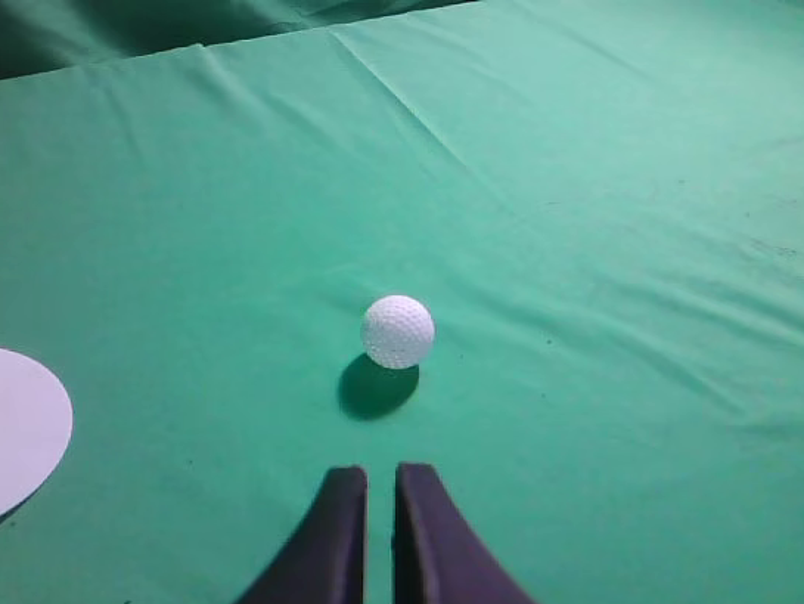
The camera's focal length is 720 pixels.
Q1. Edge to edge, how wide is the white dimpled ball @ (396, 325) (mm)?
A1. Approximately 38 mm.

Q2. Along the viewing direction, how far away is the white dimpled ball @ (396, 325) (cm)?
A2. Maybe 36.7 cm.

